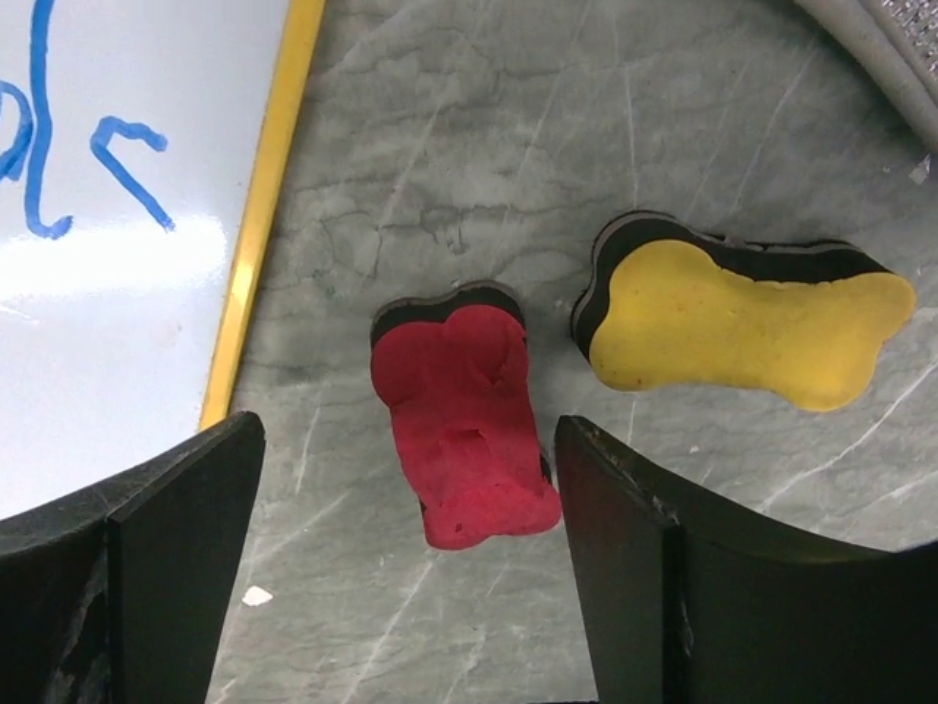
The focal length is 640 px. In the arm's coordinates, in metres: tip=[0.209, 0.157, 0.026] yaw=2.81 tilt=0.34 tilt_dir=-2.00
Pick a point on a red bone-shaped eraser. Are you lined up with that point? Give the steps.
Red bone-shaped eraser: pixel (468, 412)
Where the gripper would land: (409, 428)
Error right in the picture ~ 0.013 m
Error up in the picture ~ 0.006 m
Picture right, in the arm's axes = (cos(yaw), sin(yaw)) = (cos(2.81), sin(2.81)) = (-0.946, 0.326)
Picture up, in the arm's axes = (-sin(yaw), cos(yaw)) = (-0.326, -0.946)
Move = error right * picture right + error up * picture up = 0.013 * (-0.946, 0.326) + 0.006 * (-0.326, -0.946) = (-0.014, -0.001) m
New position = tip + move = (0.209, 0.157) + (-0.014, -0.001) = (0.195, 0.156) m
Length of the move = sqrt((-0.014)**2 + (-0.001)**2) = 0.014 m
Lined up (within 0.02 m)? 0.014 < 0.02, so yes
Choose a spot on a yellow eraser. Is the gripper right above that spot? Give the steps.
Yellow eraser: pixel (746, 323)
Where the gripper would land: (409, 428)
Error right in the picture ~ 0.077 m
Error up in the picture ~ 0.023 m
Picture right, in the arm's axes = (cos(yaw), sin(yaw)) = (cos(2.81), sin(2.81)) = (-0.946, 0.326)
Picture up, in the arm's axes = (-sin(yaw), cos(yaw)) = (-0.326, -0.946)
Move = error right * picture right + error up * picture up = 0.077 * (-0.946, 0.326) + 0.023 * (-0.326, -0.946) = (-0.080, 0.003) m
New position = tip + move = (0.209, 0.157) + (-0.080, 0.003) = (0.129, 0.160) m
Length of the move = sqrt((-0.080)**2 + 0.003**2) = 0.080 m
Lined up (within 0.02 m)? 0.080 >= 0.02, so no
